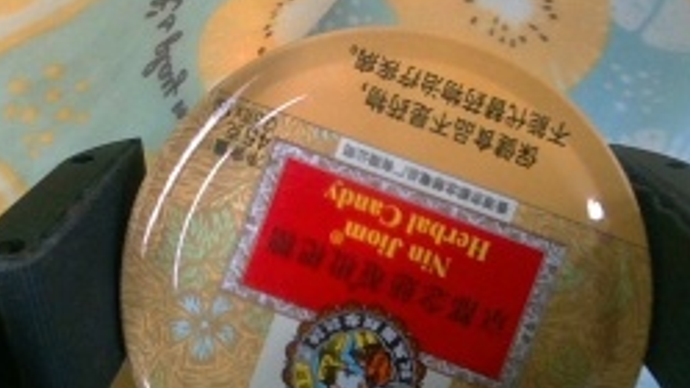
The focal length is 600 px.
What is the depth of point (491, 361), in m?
0.073
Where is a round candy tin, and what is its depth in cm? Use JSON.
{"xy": [389, 284], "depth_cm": 7.2}
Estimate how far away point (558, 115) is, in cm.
7.2
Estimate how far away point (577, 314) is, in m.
0.073
